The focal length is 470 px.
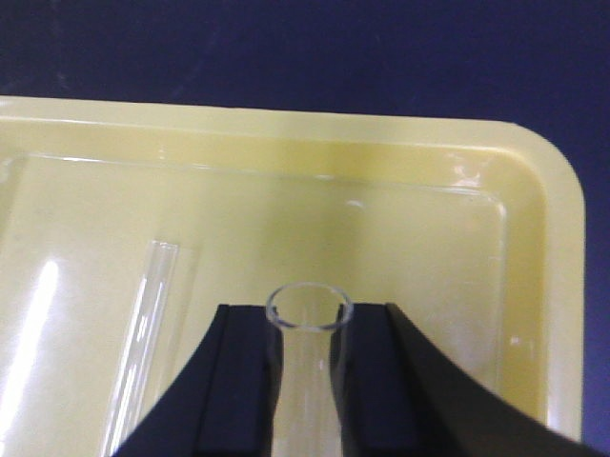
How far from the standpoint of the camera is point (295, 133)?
0.219 m

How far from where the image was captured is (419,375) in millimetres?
80

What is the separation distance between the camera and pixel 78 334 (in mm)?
251

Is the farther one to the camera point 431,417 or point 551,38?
point 551,38

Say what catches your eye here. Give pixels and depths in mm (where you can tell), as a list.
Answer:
- clear glass tube (307, 307)
- yellow tray (400, 170): 222 mm

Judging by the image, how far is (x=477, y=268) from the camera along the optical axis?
0.217 meters

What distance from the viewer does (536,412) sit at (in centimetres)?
17.6

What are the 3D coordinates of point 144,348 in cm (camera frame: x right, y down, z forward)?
(-8.2, 6.9, 24.2)

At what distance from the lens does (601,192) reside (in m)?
0.215

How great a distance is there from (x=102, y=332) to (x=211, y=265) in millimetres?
68

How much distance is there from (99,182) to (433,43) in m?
0.199

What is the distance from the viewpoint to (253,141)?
22.7cm

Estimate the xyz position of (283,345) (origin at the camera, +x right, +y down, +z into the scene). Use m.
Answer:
(-0.004, 0.027, 0.097)

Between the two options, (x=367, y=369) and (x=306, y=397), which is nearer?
(x=367, y=369)

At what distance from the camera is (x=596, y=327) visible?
202 millimetres

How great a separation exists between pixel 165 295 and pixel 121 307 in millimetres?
25

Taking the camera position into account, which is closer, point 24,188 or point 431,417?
point 431,417

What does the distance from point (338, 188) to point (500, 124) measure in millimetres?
80
